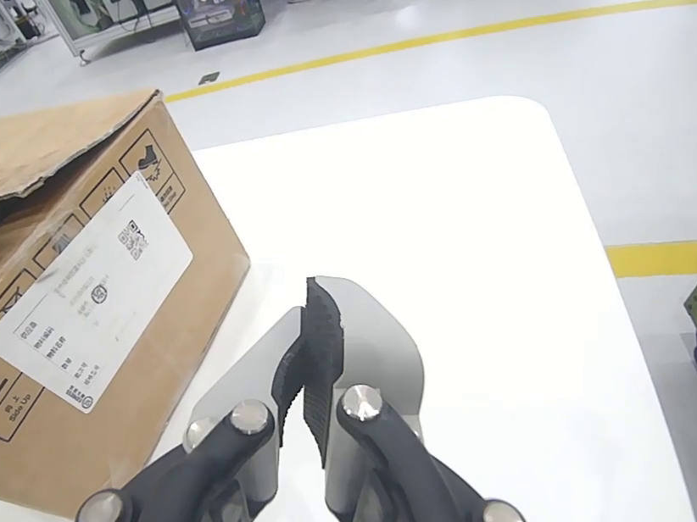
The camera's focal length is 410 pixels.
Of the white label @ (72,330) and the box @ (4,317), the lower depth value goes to the box.
